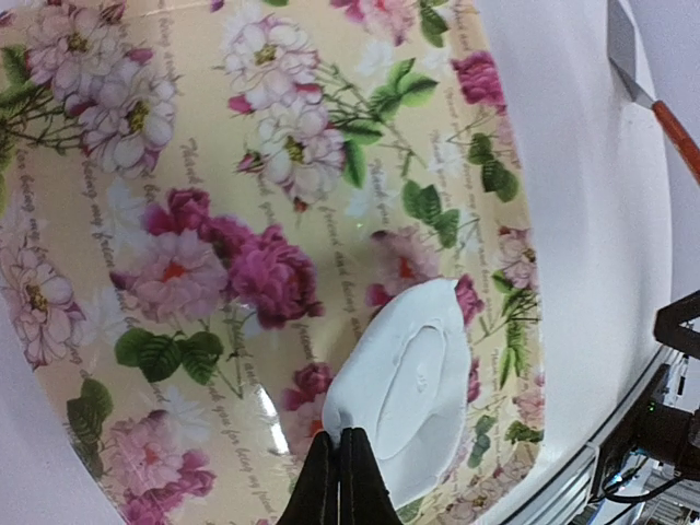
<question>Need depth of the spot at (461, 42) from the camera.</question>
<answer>The depth is 6.2 inches.</answer>
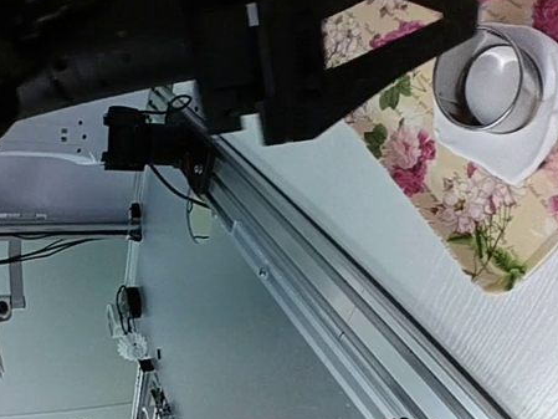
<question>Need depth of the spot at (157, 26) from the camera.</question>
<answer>The depth is 5.2 inches.</answer>
